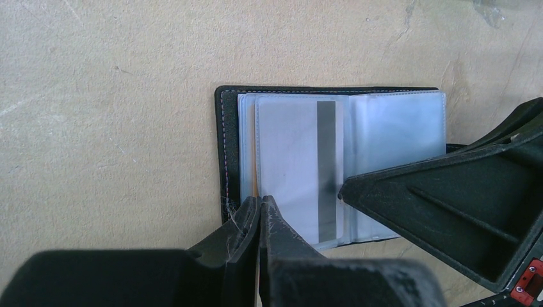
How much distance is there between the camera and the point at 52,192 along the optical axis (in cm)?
12.7

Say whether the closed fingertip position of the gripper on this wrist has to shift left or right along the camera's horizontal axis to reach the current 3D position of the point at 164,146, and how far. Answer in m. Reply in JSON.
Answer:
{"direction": "left", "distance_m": 0.050}

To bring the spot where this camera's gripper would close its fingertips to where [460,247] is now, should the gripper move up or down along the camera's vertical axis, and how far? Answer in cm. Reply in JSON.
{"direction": "down", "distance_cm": 2.0}

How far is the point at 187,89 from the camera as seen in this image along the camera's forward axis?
14.4 centimetres

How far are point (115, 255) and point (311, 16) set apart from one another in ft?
0.553

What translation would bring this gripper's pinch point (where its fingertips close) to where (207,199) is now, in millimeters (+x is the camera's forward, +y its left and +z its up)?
(4, 30, 1)

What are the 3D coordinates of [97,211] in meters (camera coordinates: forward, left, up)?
(0.134, 0.088, -0.027)

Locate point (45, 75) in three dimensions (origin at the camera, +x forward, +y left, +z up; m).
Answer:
(0.122, 0.103, 0.037)

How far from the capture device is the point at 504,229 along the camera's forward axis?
0.413ft

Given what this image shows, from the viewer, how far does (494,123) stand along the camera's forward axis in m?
0.230

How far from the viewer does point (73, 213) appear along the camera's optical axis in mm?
131

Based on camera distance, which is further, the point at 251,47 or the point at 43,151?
the point at 251,47

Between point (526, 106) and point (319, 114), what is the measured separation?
11.6 cm

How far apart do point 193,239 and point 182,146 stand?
0.052 m

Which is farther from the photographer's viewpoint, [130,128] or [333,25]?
[333,25]

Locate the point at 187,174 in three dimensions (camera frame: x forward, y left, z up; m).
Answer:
(0.147, 0.047, -0.010)

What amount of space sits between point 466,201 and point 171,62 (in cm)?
16.3

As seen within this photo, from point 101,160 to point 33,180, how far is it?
0.029 meters

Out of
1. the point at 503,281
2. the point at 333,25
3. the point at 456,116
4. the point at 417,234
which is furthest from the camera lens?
the point at 456,116

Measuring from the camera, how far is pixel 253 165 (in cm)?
15.0

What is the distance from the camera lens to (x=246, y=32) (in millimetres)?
152

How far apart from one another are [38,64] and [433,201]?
19.7 centimetres

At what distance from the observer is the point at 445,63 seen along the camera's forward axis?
20.5 centimetres

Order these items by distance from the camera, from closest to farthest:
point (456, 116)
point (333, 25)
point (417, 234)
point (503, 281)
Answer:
point (503, 281) < point (417, 234) < point (333, 25) < point (456, 116)

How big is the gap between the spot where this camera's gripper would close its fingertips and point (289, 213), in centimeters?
2.0

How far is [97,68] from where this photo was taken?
0.129 metres
